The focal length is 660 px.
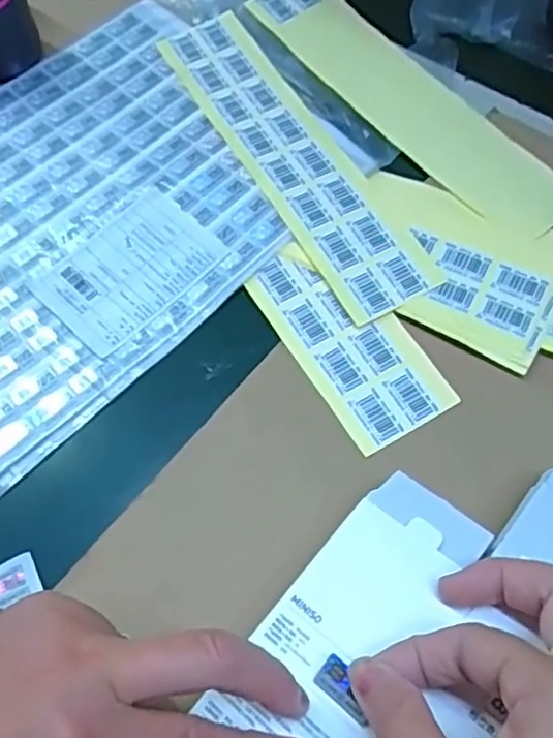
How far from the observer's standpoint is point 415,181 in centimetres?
42.4

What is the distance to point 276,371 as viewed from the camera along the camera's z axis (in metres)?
0.36

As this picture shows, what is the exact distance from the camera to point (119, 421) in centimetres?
34.8

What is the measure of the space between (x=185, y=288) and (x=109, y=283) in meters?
0.04

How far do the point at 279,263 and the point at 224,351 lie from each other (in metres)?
0.06

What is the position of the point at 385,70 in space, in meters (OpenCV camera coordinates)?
(0.073, -0.202, 0.463)

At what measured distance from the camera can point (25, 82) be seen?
17.71 inches

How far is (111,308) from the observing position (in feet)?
1.23

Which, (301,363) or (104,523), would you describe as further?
(301,363)

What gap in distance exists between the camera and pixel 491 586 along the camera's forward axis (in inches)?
10.59

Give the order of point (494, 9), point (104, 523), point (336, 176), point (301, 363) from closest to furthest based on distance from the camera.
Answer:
point (104, 523), point (301, 363), point (336, 176), point (494, 9)

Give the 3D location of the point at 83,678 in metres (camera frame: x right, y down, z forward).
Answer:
(-0.061, 0.097, 0.202)

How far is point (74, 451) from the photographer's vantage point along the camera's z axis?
1.117 ft

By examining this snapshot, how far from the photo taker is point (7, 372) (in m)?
0.35

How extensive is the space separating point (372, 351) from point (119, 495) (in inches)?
6.10

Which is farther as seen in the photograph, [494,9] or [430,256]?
[494,9]

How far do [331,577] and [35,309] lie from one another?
222 mm

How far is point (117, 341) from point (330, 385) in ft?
0.39

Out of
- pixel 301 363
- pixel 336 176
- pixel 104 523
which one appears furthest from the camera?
pixel 336 176

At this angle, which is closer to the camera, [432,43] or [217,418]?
[217,418]

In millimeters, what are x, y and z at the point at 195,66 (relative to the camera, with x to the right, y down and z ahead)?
(-55, -205, 459)

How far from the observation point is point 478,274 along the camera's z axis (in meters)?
0.38

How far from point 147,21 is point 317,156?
17.6cm
